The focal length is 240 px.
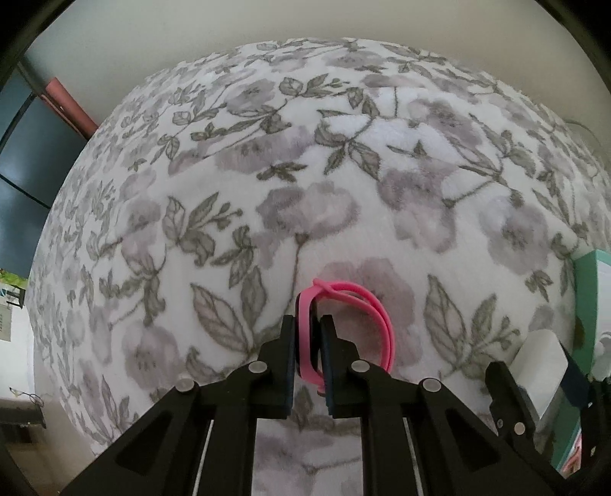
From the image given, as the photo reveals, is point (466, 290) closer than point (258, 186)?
Yes

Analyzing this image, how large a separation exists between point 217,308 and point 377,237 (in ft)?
0.366

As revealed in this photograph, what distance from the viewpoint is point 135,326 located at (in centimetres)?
15.3

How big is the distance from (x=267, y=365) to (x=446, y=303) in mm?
108

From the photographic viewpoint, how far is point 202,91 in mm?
243

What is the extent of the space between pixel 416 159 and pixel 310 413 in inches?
7.10

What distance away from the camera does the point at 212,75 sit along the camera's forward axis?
0.841 feet

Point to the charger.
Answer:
(539,366)

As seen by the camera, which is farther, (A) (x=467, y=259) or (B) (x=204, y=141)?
(B) (x=204, y=141)

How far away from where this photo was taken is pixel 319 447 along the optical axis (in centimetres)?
10.8

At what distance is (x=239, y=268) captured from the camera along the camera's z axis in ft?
0.492

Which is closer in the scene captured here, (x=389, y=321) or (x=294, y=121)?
(x=389, y=321)

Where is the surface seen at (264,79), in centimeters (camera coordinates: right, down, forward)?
(-4.9, -22.2, 21.9)

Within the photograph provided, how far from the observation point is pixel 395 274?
131 mm

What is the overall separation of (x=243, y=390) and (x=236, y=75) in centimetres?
35.5

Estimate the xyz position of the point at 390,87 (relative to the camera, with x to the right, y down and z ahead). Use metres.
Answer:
(0.083, -0.170, 0.170)

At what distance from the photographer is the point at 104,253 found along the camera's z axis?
7.33 inches

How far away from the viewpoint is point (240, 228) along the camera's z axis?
0.519 ft
